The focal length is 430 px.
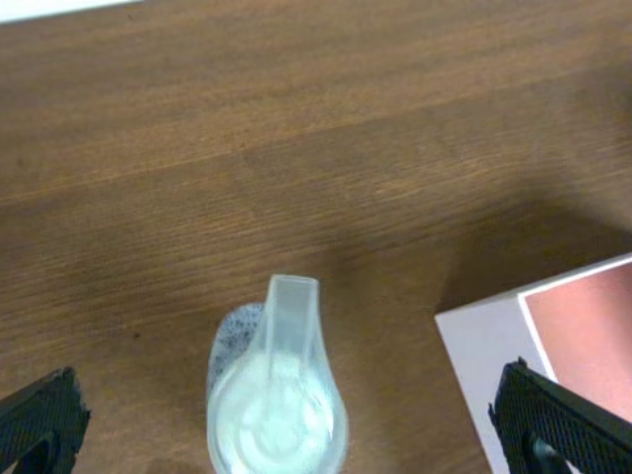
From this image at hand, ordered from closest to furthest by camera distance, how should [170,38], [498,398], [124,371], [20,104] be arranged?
[498,398] < [124,371] < [20,104] < [170,38]

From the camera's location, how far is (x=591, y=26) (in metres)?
0.386

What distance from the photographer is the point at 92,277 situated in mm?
267

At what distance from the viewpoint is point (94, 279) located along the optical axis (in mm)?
267

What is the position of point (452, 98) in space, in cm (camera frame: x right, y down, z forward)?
(10.7, -11.0, 34.4)

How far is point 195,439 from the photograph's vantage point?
24.9 centimetres

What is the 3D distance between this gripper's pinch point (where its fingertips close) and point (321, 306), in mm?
188

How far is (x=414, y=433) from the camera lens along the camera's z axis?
26.8 centimetres

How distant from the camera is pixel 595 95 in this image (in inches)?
14.37

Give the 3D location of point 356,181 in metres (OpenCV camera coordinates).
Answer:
(0.029, -0.040, 0.311)

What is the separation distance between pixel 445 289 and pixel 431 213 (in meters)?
0.055

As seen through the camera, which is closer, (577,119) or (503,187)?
(503,187)

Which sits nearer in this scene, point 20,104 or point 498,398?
point 498,398

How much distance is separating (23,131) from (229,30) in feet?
0.557

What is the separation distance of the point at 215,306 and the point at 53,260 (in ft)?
0.358

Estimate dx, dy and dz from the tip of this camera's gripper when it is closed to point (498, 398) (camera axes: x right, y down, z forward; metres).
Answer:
(0.047, 0.003, 0.003)

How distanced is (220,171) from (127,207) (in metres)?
0.068

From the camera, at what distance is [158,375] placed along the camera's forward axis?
0.256m

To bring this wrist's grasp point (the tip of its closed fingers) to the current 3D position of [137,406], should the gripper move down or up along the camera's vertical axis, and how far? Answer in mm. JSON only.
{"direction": "down", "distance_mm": 68}

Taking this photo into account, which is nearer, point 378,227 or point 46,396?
point 46,396

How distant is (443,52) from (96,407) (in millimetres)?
362

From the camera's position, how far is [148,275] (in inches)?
10.70

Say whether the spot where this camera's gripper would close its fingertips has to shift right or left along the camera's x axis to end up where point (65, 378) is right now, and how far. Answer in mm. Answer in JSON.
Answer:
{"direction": "left", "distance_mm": 46}

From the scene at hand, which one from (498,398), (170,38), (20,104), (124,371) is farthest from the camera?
(170,38)

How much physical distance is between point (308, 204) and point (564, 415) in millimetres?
237

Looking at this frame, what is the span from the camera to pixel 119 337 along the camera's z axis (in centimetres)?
25.9

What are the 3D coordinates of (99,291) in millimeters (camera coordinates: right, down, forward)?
(-138, 35, 265)
